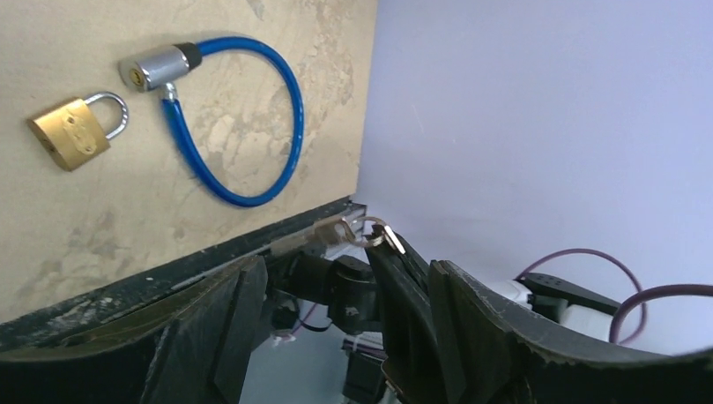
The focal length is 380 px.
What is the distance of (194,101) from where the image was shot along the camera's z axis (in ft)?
1.100

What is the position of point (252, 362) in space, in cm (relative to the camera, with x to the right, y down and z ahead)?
(-13.5, 20.8, 49.2)

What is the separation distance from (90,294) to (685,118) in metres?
0.789

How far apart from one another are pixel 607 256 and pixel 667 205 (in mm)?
120

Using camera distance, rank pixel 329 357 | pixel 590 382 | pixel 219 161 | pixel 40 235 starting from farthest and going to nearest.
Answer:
pixel 329 357, pixel 219 161, pixel 40 235, pixel 590 382

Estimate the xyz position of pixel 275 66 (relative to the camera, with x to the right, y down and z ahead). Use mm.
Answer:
(-92, -155, 435)

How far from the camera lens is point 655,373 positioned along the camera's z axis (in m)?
0.039

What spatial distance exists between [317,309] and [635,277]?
21.38 inches

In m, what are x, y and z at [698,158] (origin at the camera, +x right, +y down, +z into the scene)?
(0.533, -0.068, 0.569)

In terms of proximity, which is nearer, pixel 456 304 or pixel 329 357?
pixel 456 304

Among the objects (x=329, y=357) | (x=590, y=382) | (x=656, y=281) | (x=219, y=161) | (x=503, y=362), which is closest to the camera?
(x=590, y=382)

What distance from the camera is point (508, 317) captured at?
0.282 ft

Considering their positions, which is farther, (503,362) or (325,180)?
(325,180)

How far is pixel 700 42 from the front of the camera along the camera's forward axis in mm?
552

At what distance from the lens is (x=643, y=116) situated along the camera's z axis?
590 mm

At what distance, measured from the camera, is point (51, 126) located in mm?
225

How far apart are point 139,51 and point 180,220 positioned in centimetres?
14.3

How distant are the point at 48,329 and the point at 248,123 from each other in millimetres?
247

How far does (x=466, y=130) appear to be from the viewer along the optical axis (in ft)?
2.286

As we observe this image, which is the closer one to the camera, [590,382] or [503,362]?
[590,382]

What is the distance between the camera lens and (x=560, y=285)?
49.9 cm

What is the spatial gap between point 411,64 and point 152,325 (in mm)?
718

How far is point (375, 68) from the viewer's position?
0.747 m
